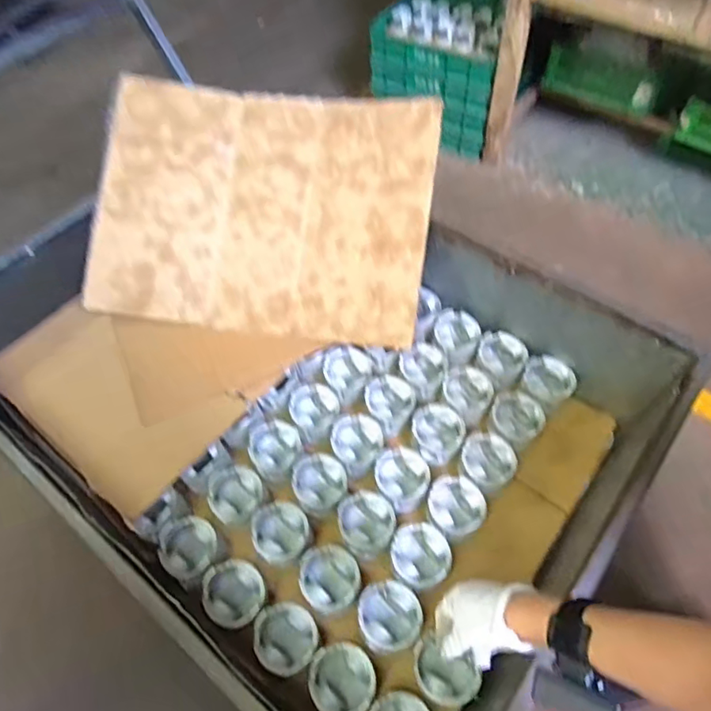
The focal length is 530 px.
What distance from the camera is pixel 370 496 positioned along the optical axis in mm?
884

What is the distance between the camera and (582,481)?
972mm

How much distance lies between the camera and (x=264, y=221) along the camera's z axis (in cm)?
105.3

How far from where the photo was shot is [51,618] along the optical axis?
1222 millimetres

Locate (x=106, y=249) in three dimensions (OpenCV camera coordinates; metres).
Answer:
(-0.481, -0.204, 1.031)

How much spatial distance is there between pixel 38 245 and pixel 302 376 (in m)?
0.552

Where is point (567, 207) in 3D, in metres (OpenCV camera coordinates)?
(0.706, -0.495, 1.774)

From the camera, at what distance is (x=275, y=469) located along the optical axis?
3.020 feet

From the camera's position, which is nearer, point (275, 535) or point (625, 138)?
point (275, 535)

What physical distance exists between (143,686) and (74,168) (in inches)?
88.50

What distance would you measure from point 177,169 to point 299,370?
1.552 ft

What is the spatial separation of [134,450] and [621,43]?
6.592 feet

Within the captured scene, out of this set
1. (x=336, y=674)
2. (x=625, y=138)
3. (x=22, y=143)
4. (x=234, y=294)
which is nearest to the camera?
(x=336, y=674)

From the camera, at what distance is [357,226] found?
3.314ft

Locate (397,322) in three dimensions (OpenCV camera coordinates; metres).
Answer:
(0.077, -0.059, 0.963)

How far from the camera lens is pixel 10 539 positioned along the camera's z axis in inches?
49.55

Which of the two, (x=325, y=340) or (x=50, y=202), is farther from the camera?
(x=50, y=202)

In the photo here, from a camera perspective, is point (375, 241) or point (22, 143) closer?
point (375, 241)

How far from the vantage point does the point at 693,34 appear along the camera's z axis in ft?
4.372

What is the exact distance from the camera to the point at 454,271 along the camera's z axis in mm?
1020

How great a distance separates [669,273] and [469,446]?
119.7 cm

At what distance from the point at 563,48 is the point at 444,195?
0.664 m

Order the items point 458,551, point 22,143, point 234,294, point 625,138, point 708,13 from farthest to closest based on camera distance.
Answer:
point 22,143, point 625,138, point 708,13, point 234,294, point 458,551
